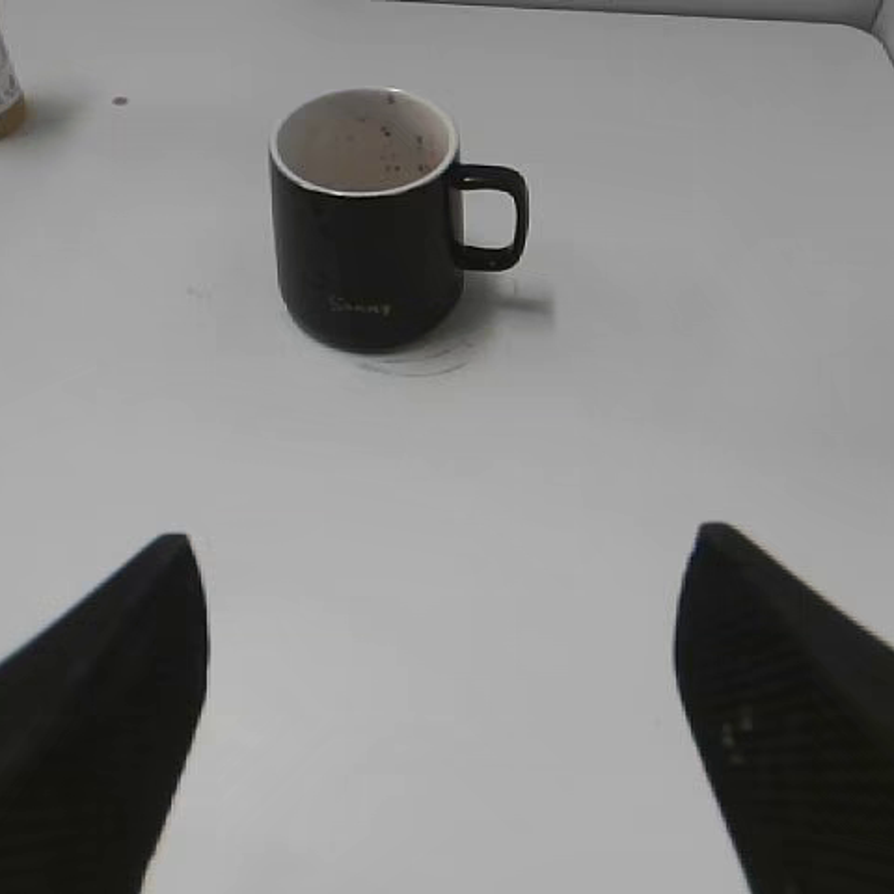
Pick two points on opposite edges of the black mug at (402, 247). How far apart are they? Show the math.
True size ≈ 11.3 cm
Endpoints: (392, 91), (409, 341)
Size in the image = sqrt((409 - 392)^2 + (341 - 91)^2) = 251 px
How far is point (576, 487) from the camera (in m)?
0.385
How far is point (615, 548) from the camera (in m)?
0.368
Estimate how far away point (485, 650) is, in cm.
33.9
